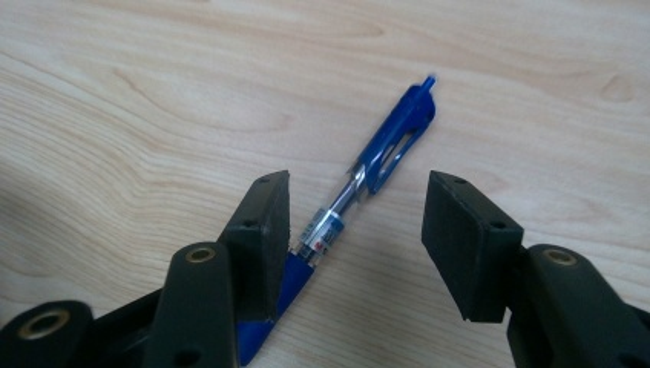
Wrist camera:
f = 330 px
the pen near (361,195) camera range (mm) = 128
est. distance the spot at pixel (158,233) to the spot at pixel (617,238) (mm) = 174
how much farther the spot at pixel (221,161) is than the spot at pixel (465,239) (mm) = 67
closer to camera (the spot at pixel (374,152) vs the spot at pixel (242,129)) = spot at pixel (374,152)
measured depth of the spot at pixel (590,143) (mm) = 135
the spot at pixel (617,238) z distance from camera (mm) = 120
